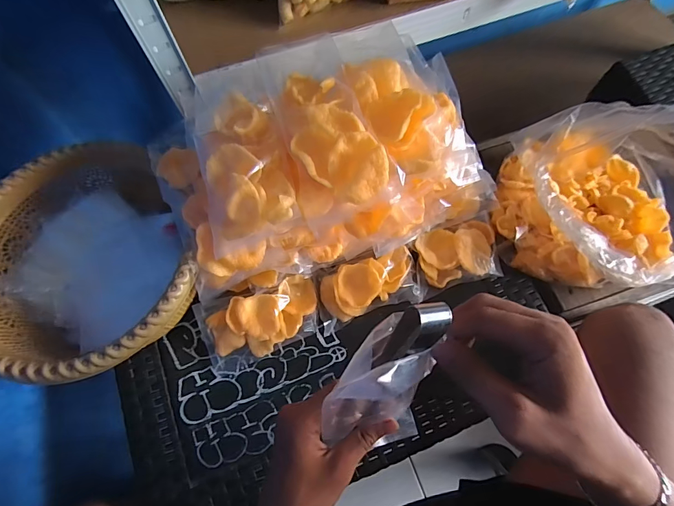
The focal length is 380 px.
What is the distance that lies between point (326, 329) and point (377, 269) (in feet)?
0.331

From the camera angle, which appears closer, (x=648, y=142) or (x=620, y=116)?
(x=620, y=116)

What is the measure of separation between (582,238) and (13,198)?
2.116ft

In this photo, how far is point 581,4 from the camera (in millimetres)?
1088

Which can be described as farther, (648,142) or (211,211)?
(648,142)

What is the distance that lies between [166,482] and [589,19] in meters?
1.338

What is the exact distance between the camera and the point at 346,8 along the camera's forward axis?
0.473 meters

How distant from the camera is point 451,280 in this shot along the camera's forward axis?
482mm

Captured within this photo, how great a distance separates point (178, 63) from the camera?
1.372 ft

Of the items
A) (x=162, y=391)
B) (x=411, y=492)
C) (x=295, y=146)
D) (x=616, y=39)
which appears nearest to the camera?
(x=295, y=146)

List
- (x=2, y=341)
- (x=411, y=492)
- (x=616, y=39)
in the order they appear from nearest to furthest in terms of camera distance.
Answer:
(x=2, y=341) → (x=411, y=492) → (x=616, y=39)

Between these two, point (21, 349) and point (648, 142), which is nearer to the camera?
point (21, 349)

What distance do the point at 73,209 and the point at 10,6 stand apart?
463 millimetres

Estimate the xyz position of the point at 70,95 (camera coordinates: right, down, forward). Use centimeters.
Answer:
(-55.0, -32.5, 78.3)

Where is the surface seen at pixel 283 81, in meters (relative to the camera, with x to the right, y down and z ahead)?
(-0.053, -0.171, 0.379)

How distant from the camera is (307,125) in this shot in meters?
0.344

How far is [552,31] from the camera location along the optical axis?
1037 millimetres

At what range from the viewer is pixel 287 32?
45.7cm

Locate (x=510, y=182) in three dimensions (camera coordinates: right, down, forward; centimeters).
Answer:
(23.0, -9.3, 50.4)

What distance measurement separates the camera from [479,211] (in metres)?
0.517

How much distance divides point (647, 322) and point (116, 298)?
602 mm

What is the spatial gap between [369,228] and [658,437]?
1.130 ft

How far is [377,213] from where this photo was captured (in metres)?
0.392
